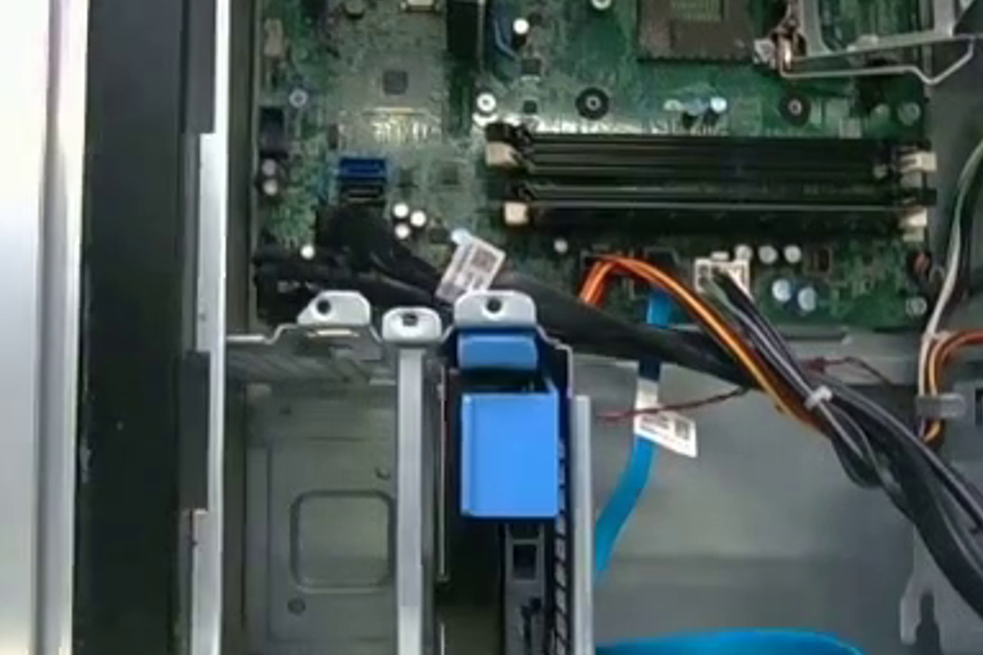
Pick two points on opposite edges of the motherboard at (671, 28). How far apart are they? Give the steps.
True size ≈ 23.7 cm
Edges: (262, 15), (934, 37)
Size in pixels = √((934 − 262)² + (37 − 15)²) = 672 px
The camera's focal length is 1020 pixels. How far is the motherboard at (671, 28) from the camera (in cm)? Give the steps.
Distance = focal length × true size / size in pixels = 1020 × 23.7 / 672 = 36.0 cm
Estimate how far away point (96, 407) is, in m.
0.196
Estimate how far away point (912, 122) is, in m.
0.375
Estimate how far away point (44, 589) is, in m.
0.360
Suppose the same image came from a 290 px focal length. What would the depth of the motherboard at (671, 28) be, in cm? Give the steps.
Distance = focal length × true size / size in pixels = 290 × 23.7 / 672 = 10.2 cm
